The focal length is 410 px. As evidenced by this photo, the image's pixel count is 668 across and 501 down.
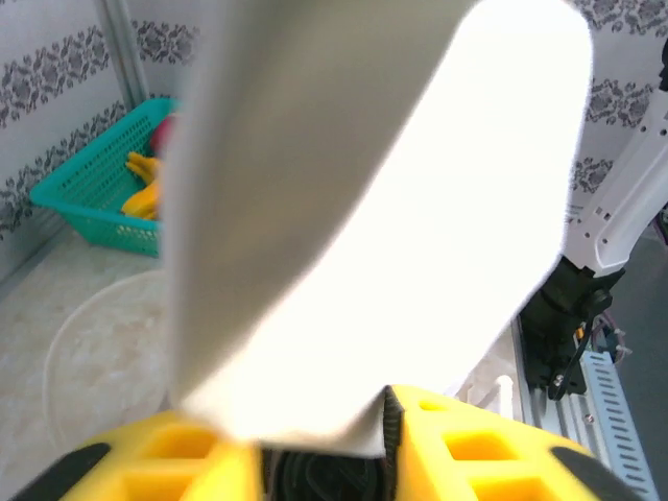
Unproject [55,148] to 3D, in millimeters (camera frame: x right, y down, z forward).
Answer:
(-444, -172, 665)

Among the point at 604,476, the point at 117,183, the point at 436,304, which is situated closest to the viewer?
the point at 604,476

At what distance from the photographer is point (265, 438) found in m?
0.08

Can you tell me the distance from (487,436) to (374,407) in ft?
0.10

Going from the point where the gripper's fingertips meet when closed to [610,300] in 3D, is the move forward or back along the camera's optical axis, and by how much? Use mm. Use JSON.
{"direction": "forward", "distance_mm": 366}

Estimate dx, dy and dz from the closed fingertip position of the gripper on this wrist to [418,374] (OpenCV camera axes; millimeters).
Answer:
(22, -4, 9)

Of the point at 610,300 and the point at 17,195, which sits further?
the point at 17,195

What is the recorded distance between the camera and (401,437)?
75mm

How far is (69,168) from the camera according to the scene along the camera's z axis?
24.53 inches

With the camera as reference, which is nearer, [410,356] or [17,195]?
[410,356]

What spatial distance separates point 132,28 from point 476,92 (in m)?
0.85

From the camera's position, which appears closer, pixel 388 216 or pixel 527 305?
pixel 388 216

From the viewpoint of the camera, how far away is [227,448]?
65mm

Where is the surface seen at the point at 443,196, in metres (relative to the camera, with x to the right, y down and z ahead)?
(0.022, -0.011, 0.077)

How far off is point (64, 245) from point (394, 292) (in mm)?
707

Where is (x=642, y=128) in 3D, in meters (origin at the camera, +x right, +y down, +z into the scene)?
(0.296, -0.117, 0.381)

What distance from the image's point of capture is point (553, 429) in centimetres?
47.1

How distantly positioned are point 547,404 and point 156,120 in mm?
803

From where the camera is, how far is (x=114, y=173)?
2.318 ft

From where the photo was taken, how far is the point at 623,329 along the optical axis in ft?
1.92

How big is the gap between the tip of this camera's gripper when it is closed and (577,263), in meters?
0.46

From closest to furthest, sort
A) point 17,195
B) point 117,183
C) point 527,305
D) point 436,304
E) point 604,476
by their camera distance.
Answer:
point 604,476 < point 436,304 < point 527,305 < point 17,195 < point 117,183

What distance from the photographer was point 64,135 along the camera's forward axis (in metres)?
0.67

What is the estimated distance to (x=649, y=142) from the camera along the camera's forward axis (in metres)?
0.37

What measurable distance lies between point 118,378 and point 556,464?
0.53 metres

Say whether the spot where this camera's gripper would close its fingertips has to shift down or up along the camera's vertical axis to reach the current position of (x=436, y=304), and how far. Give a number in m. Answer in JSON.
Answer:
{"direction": "up", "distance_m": 0.023}

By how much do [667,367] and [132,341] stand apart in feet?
2.32
